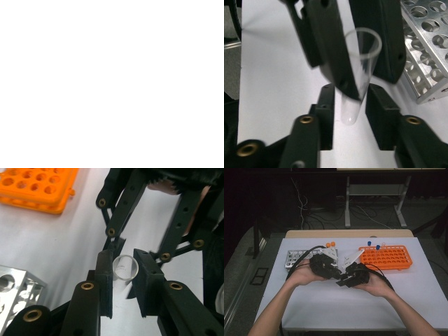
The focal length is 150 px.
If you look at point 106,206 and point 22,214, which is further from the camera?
point 22,214

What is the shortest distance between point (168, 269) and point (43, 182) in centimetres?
24.7

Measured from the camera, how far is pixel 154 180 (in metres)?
0.11

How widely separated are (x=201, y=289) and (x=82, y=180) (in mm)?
301

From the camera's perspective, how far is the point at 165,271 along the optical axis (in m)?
0.26

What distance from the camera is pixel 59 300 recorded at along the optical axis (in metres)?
0.22

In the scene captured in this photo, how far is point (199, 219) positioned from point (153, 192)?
23.6cm

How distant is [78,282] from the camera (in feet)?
0.77

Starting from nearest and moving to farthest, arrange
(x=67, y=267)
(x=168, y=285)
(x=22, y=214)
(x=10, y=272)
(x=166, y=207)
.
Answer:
(x=168, y=285) < (x=10, y=272) < (x=67, y=267) < (x=22, y=214) < (x=166, y=207)

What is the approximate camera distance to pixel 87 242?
26.0 cm

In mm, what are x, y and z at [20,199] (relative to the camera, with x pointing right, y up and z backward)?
(-144, 83, -234)

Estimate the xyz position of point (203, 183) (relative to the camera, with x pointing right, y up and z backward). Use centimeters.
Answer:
(5.5, 4.2, -9.3)

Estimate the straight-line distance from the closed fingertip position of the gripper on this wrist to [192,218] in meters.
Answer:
0.06

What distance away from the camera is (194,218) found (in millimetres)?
114

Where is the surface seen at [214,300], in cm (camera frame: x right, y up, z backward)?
(23.8, -11.3, -35.6)

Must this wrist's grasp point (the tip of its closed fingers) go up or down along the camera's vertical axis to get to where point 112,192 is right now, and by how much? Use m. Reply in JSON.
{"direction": "up", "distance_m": 0.054}

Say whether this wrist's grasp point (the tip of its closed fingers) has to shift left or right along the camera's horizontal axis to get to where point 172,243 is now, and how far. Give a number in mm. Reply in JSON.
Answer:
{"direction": "right", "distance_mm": 36}

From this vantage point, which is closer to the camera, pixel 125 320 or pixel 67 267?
pixel 125 320

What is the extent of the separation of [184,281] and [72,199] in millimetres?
250

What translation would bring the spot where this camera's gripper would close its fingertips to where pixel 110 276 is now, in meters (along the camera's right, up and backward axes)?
(-0.008, -0.005, 0.036)

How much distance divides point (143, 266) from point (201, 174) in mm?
64

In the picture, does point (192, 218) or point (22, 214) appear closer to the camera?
point (192, 218)

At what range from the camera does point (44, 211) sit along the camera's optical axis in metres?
0.26

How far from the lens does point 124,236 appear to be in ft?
0.89

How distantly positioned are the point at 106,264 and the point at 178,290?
39 mm

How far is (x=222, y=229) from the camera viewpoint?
516 millimetres

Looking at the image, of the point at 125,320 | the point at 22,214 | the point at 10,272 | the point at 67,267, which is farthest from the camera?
the point at 22,214
